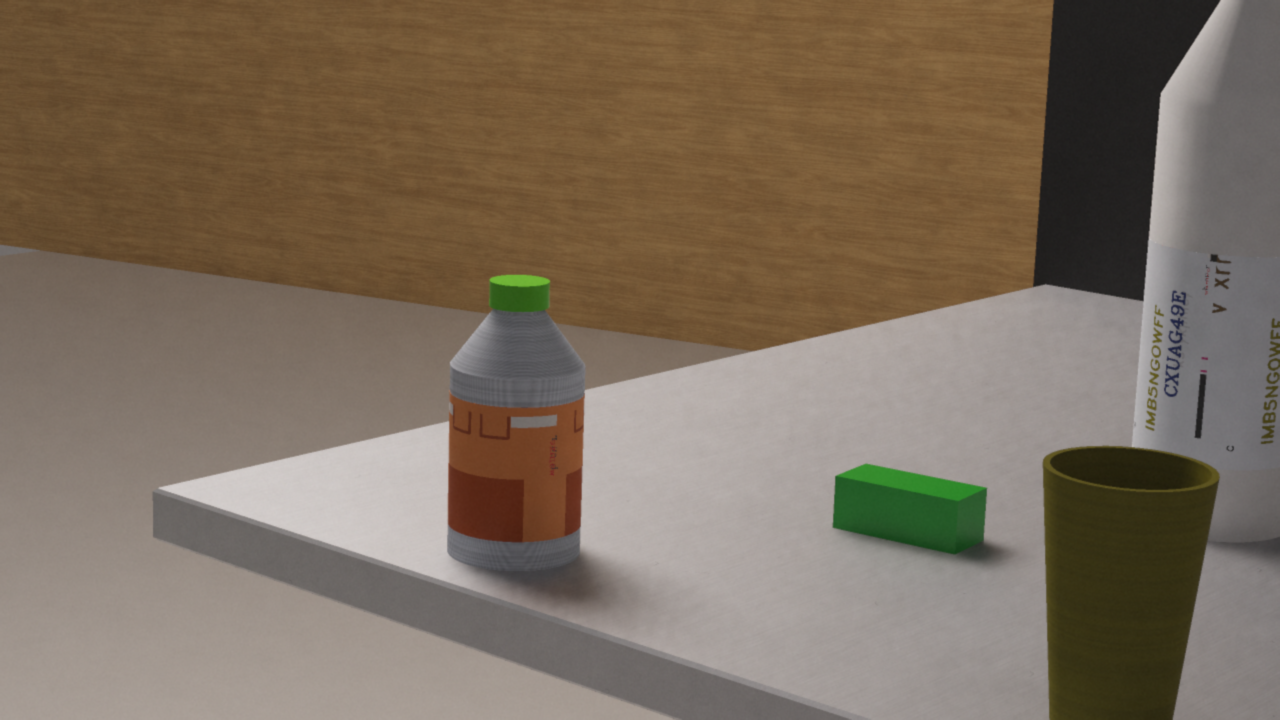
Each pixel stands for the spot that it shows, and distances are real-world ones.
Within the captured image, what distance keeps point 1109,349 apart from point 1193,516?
2.635 feet

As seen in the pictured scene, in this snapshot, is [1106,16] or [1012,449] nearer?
[1012,449]

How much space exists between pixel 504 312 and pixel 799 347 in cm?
56.9

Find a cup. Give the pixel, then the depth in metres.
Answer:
[1121, 577], 0.954 metres

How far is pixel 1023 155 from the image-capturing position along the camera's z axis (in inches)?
197.04

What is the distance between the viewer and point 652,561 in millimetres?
1204

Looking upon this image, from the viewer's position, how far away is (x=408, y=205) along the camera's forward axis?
573.8 centimetres

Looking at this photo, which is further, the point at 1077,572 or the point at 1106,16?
the point at 1106,16

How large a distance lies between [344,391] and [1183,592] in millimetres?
3997

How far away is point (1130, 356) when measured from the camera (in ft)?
5.649

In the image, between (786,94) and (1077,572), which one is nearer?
(1077,572)

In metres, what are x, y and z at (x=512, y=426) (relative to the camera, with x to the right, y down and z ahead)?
(-0.062, 0.033, 1.164)

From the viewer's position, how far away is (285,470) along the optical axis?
1.347m

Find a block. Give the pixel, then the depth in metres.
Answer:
(910, 508), 1.243 metres

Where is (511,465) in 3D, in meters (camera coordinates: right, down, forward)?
(-0.063, 0.052, 1.168)

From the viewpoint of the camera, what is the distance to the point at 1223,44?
123.6 centimetres

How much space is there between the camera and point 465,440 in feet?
3.858

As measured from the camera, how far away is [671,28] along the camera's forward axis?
532.9 cm

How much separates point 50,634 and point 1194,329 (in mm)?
2450
